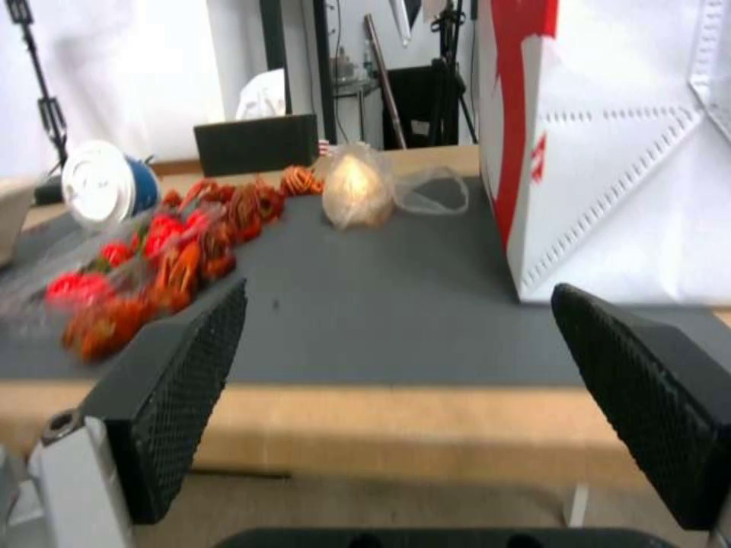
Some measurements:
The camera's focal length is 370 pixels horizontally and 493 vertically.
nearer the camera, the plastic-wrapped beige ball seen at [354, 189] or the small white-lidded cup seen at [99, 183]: The plastic-wrapped beige ball.
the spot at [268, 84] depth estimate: 75.6 centimetres.
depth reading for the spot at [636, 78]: 21.3 centimetres.
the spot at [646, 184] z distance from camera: 22.8 centimetres.
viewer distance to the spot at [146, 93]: 80.2 centimetres.
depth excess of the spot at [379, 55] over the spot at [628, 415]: 256.8 centimetres.
